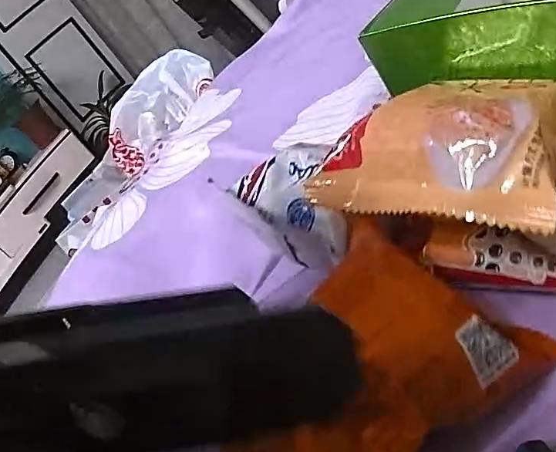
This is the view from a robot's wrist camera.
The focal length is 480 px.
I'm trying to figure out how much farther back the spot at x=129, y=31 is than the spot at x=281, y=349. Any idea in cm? 202.0 cm
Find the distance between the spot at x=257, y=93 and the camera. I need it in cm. 41.7 cm
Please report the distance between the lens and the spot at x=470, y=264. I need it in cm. 14.4 cm
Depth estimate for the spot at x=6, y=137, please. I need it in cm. 200.1 cm
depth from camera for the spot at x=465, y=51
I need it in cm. 16.8 cm
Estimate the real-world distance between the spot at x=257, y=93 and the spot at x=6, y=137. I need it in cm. 207.3 cm
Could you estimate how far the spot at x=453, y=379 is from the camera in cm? 10.0 cm
